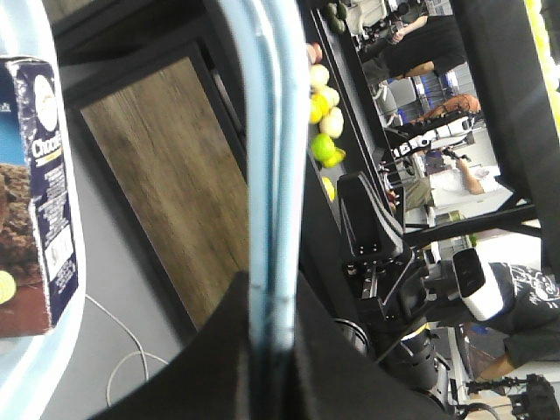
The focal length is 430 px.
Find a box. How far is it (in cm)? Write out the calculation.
Location: (38, 254)
Endpoints: (38, 59), (38, 333)
Span in pixels = 333 − 59 = 274 px
Real span ≈ 12.7 cm
Distance from the camera = focal length × real span ÷ span in pixels = 430 × 12.7 ÷ 274 = 19.9 cm
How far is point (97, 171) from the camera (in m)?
1.40
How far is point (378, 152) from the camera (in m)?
2.30
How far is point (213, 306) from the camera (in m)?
1.50
